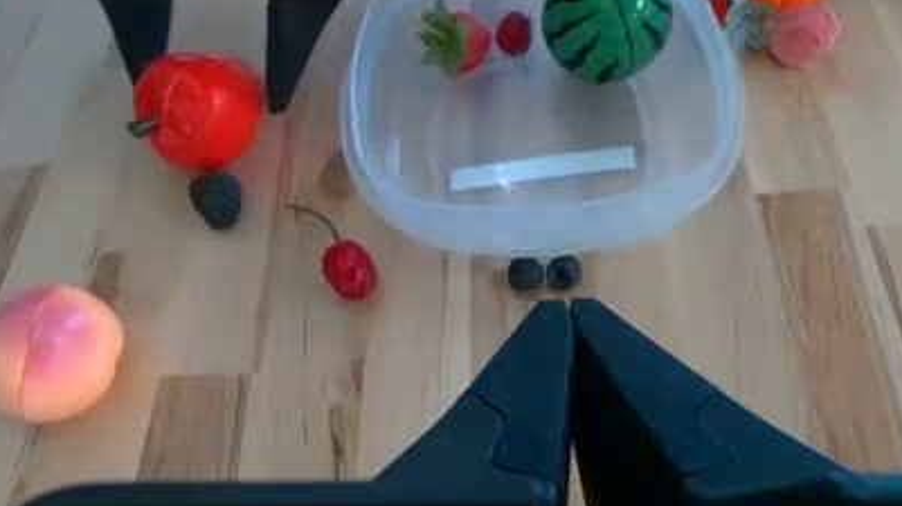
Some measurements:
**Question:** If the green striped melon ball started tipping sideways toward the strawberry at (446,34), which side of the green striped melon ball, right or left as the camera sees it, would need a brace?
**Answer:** Left

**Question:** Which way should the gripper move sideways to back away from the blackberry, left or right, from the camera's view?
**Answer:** Right

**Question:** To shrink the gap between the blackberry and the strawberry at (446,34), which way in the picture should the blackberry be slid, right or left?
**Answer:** Right

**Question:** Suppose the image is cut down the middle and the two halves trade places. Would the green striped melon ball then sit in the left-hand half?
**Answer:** Yes

